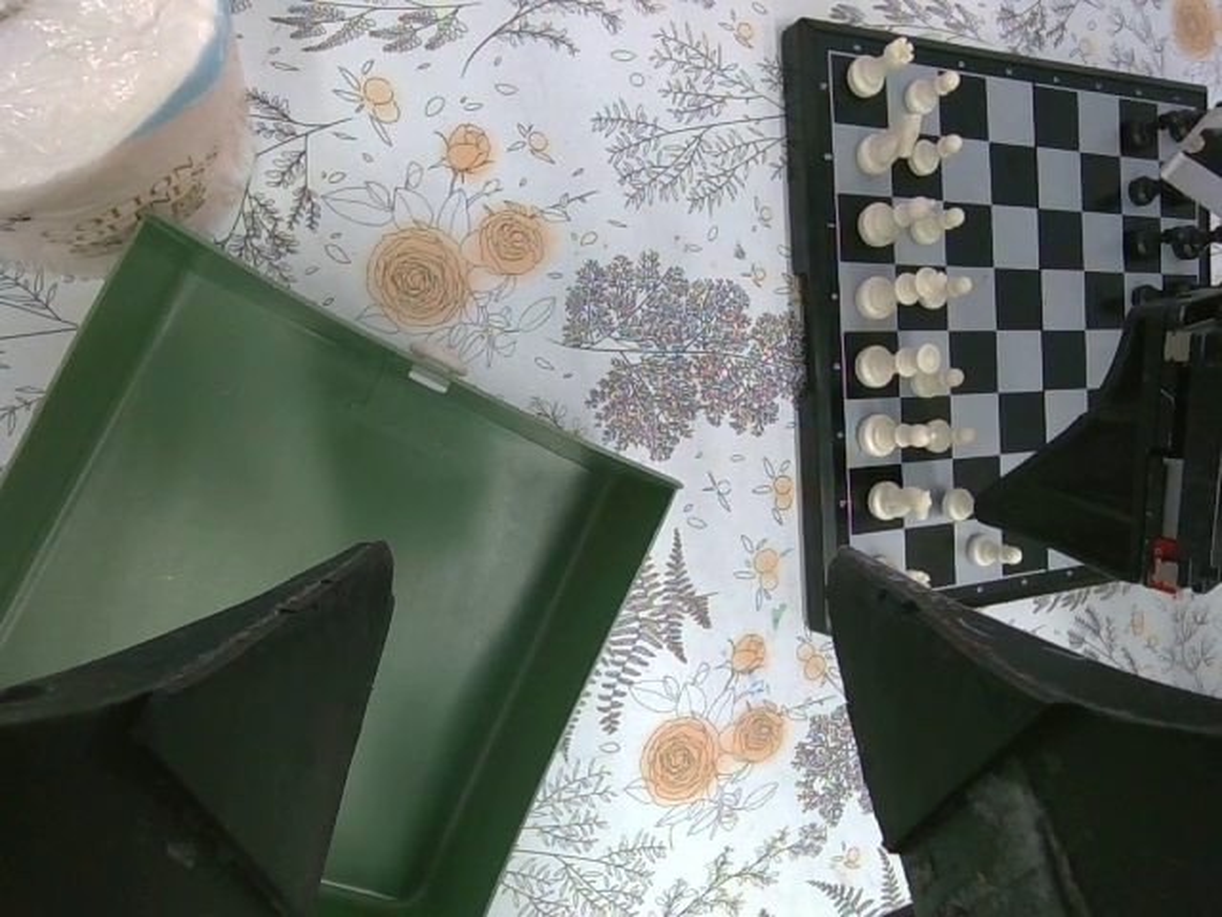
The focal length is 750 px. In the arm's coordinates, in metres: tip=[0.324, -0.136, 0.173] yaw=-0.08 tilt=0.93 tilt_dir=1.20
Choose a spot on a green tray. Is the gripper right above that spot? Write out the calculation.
Green tray: at (222, 438)
Spot straight below the gripper: (463, 516)
Gap right in the picture ≈ -0.087 m
Gap up in the picture ≈ 0.029 m
Picture right, in the arm's axes = (cos(yaw), sin(yaw)) = (cos(-0.08), sin(-0.08)) = (0.997, -0.080)
Picture up, in the arm's axes = (-sin(yaw), cos(yaw)) = (0.080, 0.997)
Move = gap right × picture right + gap up × picture up = -0.087 × (0.997, -0.080) + 0.029 × (0.080, 0.997) = (-0.084, 0.036) m
Goal = tip + move = (0.324, -0.136) + (-0.084, 0.036) = (0.240, -0.100) m
Distance to move = √((-0.084)² + 0.036²) = 0.091 m
Lined up (within 0.02 m)? 0.091 ≥ 0.02, so no
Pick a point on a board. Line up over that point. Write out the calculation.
Board: at (1041, 172)
Spot straight below the gripper: (463, 516)
Gap right in the picture ≈ 0.293 m
Gap up in the picture ≈ 0.177 m
Picture right, in the arm's axes = (cos(yaw), sin(yaw)) = (cos(-0.08), sin(-0.08)) = (0.997, -0.080)
Picture up, in the arm's axes = (-sin(yaw), cos(yaw)) = (0.080, 0.997)
Move = gap right × picture right + gap up × picture up = 0.293 × (0.997, -0.080) + 0.177 × (0.080, 0.997) = (0.306, 0.153) m
Goal = tip + move = (0.324, -0.136) + (0.306, 0.153) = (0.630, 0.017) m
Distance to move = √(0.306² + 0.153²) = 0.342 m
Lined up already (within 0.02 m)? 0.342 ≥ 0.02, so no
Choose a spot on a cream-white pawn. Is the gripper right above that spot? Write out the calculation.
Cream-white pawn: at (867, 71)
Spot straight below the gripper: (463, 516)
Gap right in the picture ≈ 0.175 m
Gap up in the picture ≈ 0.203 m
Picture right, in the arm's axes = (cos(yaw), sin(yaw)) = (cos(-0.08), sin(-0.08)) = (0.997, -0.080)
Picture up, in the arm's axes = (-sin(yaw), cos(yaw)) = (0.080, 0.997)
Move = gap right × picture right + gap up × picture up = 0.175 × (0.997, -0.080) + 0.203 × (0.080, 0.997) = (0.191, 0.188) m
Goal = tip + move = (0.324, -0.136) + (0.191, 0.188) = (0.515, 0.052) m
Distance to move = √(0.191² + 0.188²) = 0.268 m
Lined up (within 0.02 m)? 0.268 ≥ 0.02, so no
